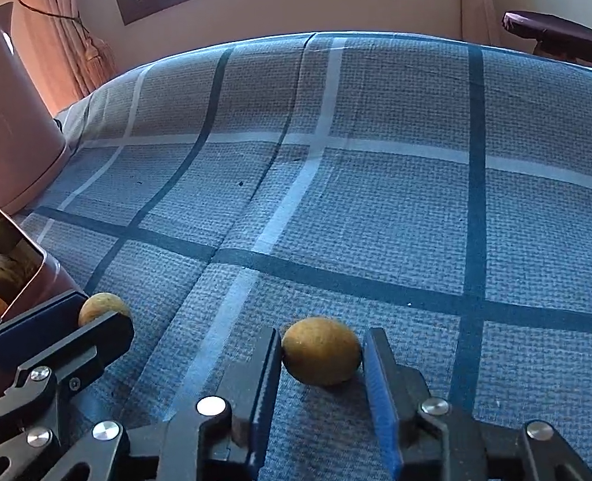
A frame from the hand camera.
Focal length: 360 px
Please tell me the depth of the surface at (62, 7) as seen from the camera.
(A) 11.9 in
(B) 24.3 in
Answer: B
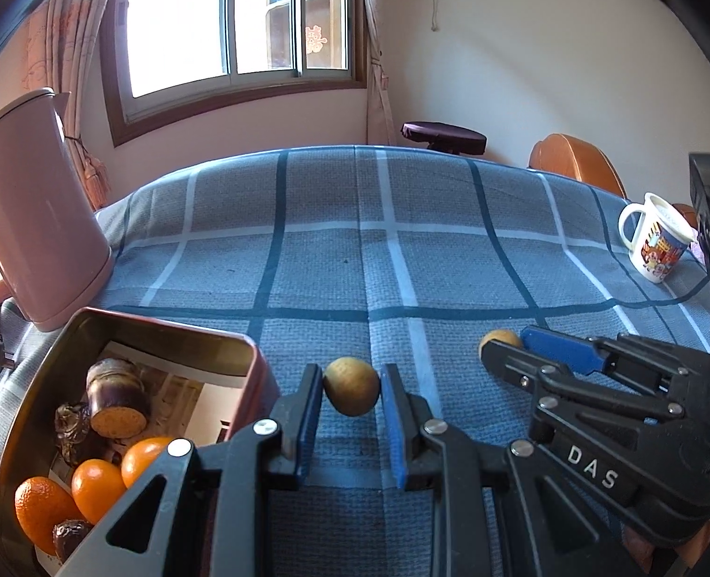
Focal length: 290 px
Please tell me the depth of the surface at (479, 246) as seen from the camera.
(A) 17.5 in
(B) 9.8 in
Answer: B
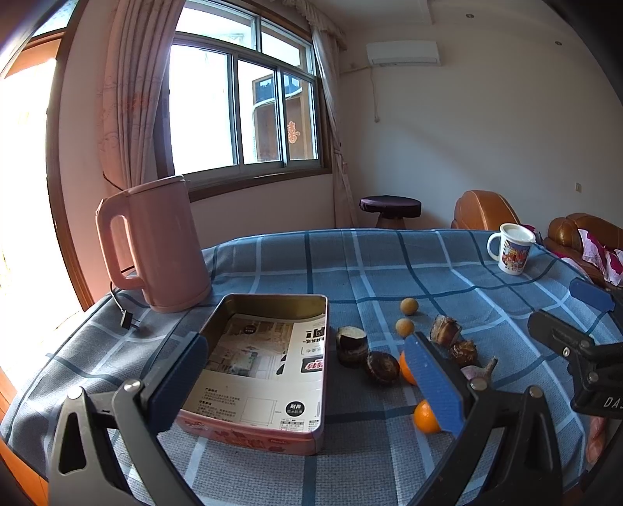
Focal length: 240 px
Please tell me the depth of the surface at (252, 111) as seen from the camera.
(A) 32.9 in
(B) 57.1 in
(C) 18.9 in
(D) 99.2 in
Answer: B
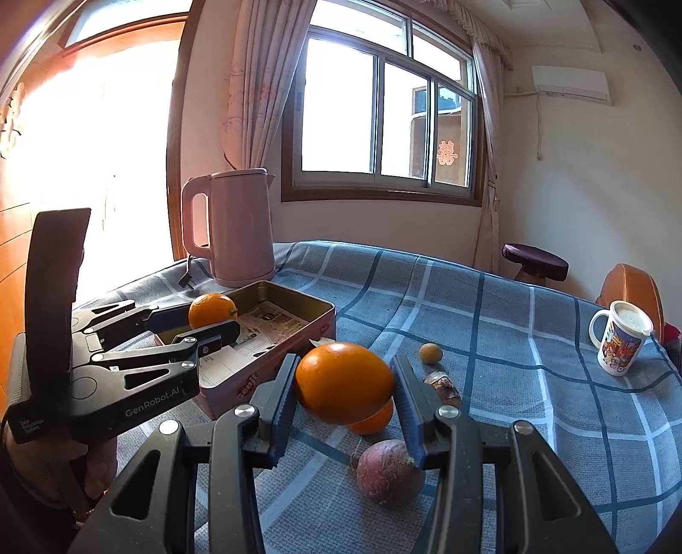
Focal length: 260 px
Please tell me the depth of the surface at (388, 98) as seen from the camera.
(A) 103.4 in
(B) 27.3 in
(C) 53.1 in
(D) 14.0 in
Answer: C
